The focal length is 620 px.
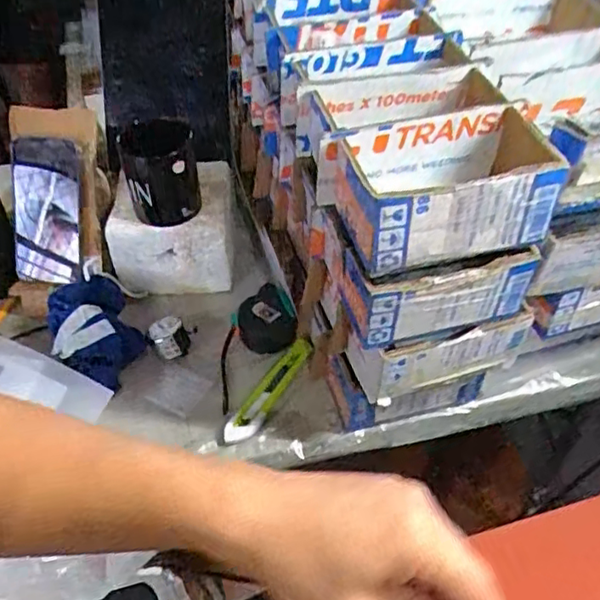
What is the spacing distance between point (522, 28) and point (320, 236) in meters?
0.386

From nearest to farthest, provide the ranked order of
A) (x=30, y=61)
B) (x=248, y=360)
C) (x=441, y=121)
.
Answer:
(x=441, y=121) < (x=248, y=360) < (x=30, y=61)

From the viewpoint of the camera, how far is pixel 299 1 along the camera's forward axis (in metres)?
0.695

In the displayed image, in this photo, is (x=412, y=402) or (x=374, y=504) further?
(x=412, y=402)

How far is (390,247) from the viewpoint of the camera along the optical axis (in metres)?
0.475

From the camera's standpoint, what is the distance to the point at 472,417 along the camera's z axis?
727 millimetres

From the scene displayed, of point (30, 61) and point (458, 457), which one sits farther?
point (30, 61)

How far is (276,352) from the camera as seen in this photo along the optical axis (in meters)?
0.778

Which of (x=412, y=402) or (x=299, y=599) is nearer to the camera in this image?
(x=299, y=599)

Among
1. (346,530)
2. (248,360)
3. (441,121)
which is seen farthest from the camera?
(248,360)

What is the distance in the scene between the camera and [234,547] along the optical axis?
291 millimetres

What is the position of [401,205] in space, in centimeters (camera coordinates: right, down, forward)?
(7.3, -6.8, 45.0)

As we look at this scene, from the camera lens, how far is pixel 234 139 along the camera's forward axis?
2.809ft

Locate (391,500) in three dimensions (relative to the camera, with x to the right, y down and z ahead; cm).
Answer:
(4.4, 9.6, 29.8)

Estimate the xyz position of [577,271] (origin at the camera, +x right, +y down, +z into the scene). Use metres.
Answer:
(0.261, -0.027, 0.586)

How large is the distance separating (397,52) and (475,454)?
0.579m

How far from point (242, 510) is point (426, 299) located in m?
0.282

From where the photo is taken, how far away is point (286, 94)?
0.621m

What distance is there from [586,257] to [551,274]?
0.111 feet

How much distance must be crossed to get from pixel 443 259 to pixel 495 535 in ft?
0.693

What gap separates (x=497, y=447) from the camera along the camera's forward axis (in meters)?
0.910

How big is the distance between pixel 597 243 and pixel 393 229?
21.9 cm

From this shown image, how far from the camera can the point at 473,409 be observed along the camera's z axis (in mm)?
718
